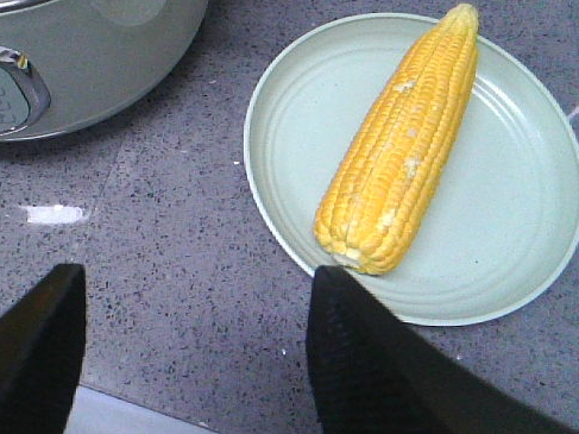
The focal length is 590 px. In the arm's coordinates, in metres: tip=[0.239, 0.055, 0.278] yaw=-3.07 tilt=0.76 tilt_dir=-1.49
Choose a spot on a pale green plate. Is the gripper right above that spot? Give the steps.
Pale green plate: at (523, 215)
Where the gripper would land: (198, 366)
Error right in the picture ~ 0.191 m
Error up in the picture ~ 0.086 m
Picture right, in the arm's axes = (cos(yaw), sin(yaw)) = (cos(-3.07), sin(-3.07)) = (-0.997, -0.072)
Picture up, in the arm's axes = (-sin(yaw), cos(yaw)) = (0.072, -0.997)
Move = error right * picture right + error up * picture up = 0.191 * (-0.997, -0.072) + 0.086 * (0.072, -0.997) = (-0.184, -0.099) m
Target = tip + move = (0.239, 0.055) + (-0.184, -0.099) = (0.055, -0.044) m
Distance to move = sqrt((-0.184)**2 + (-0.099)**2) = 0.209 m
Lined up (within 0.02 m)? 0.209 >= 0.02, so no
